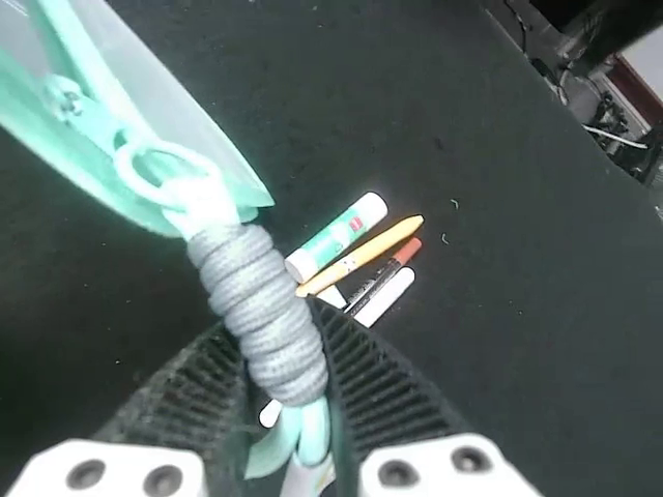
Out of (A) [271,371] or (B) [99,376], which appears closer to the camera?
(A) [271,371]

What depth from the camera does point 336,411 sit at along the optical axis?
0.096 meters

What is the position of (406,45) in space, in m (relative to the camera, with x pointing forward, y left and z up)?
(0.389, -0.067, 0.162)

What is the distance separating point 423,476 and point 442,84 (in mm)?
369

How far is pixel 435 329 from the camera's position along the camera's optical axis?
0.335 m

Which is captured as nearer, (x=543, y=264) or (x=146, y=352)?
(x=146, y=352)

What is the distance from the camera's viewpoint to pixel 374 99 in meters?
0.367

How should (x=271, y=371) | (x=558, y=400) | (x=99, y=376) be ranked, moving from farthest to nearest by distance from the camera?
(x=558, y=400) > (x=99, y=376) > (x=271, y=371)

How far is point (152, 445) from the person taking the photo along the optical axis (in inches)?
3.13

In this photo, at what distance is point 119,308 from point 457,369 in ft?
0.745

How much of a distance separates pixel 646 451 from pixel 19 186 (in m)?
0.481

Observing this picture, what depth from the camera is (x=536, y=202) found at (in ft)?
1.283

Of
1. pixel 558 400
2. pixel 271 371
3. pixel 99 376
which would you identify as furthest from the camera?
pixel 558 400

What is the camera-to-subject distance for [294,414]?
0.104 m

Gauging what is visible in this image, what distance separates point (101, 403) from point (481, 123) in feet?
1.124

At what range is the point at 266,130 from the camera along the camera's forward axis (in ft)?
1.088

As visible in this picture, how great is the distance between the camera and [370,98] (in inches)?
14.40

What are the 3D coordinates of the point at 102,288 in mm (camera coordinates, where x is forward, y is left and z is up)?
(277, 131, -27)

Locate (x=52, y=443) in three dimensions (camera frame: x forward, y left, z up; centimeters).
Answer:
(25.3, 14.6, -10.8)

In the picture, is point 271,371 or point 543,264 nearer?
point 271,371

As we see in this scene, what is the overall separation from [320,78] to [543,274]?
0.764ft

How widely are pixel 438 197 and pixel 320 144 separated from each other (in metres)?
0.100

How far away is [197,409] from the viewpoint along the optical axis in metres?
0.088
